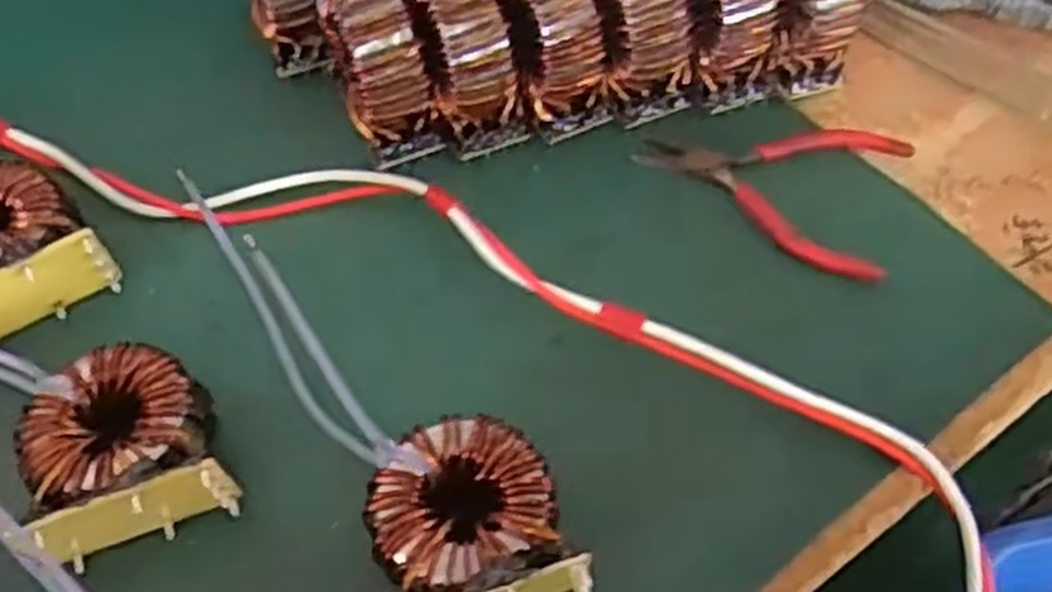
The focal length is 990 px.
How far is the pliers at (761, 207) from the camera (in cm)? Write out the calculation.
Edge pixels: (631, 157), (913, 148)
Physical size parallel to the image plane ~ 13.4 cm
Size in pixels = sqrt((913 - 631)**2 + (157 - 148)**2) = 282 px
Distance = focal length * physical size / size in pixels = 990 * 13.4 / 282 = 47.0 cm
